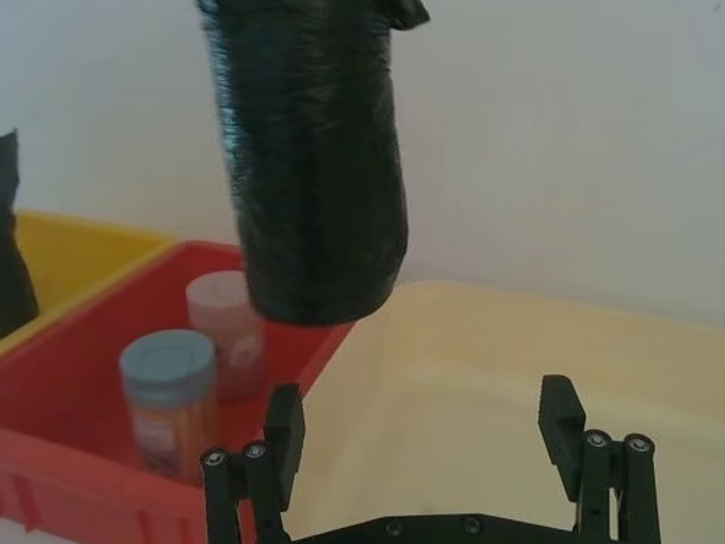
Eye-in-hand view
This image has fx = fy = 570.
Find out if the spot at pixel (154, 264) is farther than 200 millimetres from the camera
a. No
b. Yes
b
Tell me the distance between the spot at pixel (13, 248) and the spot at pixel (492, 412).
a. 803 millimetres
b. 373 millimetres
b
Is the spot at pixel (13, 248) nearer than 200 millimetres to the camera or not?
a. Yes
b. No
b
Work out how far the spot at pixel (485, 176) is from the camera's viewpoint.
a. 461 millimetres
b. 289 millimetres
a
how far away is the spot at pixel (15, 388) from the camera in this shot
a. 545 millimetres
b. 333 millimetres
b
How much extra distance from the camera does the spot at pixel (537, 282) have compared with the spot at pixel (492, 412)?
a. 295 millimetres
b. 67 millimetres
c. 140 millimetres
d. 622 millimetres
b
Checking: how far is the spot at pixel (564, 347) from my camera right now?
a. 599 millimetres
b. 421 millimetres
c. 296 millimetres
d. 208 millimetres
b
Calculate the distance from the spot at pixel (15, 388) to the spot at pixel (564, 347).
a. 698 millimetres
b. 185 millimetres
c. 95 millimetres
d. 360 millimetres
d
